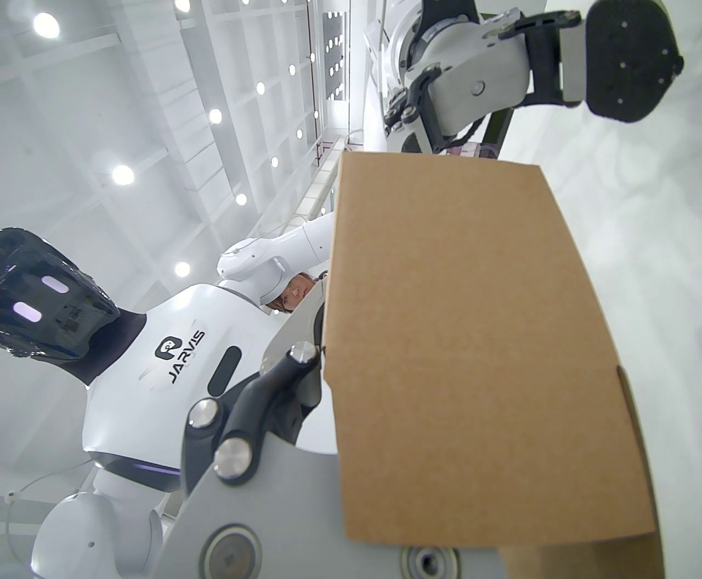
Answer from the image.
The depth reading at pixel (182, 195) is 445 centimetres.
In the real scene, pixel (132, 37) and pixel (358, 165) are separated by 529 centimetres, point to point.
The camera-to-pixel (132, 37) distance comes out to 314 centimetres.
